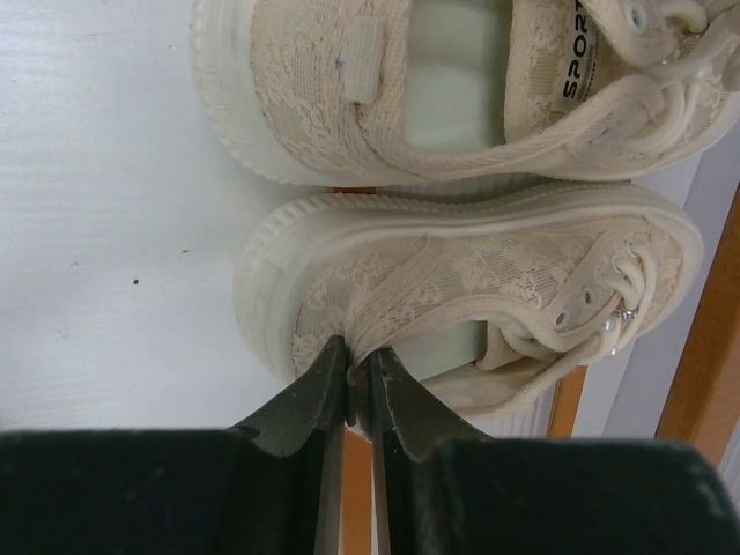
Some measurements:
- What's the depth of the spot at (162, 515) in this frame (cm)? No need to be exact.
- 3 cm
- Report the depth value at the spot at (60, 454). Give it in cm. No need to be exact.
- 3 cm
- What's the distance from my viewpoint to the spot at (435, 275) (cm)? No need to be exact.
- 14 cm
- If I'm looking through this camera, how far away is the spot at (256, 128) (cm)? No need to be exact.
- 13 cm
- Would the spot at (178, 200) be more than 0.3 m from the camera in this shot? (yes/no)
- no
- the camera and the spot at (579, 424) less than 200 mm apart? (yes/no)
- no
